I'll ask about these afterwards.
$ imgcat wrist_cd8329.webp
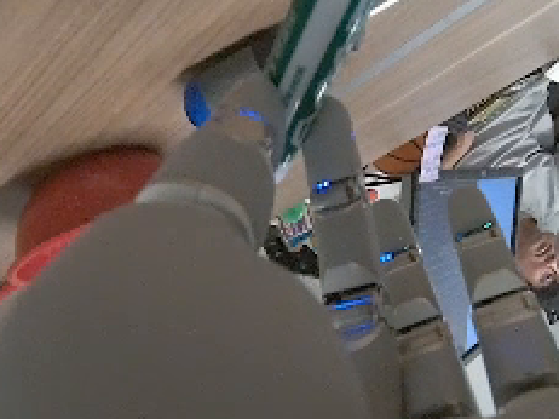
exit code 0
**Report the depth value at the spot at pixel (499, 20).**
approx. 43.9 centimetres

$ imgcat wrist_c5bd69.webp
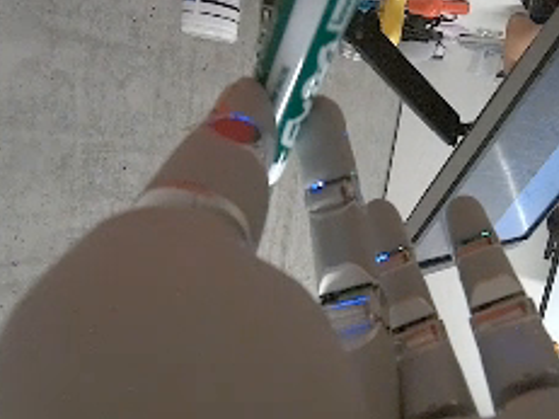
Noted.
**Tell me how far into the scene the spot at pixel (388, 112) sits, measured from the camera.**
approx. 230.5 centimetres

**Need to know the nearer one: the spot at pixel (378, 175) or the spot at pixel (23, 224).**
the spot at pixel (23, 224)

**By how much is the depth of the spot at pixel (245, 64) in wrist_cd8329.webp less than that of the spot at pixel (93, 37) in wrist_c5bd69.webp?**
80.3 centimetres

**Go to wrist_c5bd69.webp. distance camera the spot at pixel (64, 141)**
approx. 110.3 centimetres

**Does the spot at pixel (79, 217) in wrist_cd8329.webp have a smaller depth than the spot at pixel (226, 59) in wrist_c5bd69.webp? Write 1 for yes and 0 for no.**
1

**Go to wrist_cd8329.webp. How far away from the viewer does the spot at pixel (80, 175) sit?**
approx. 36.7 centimetres

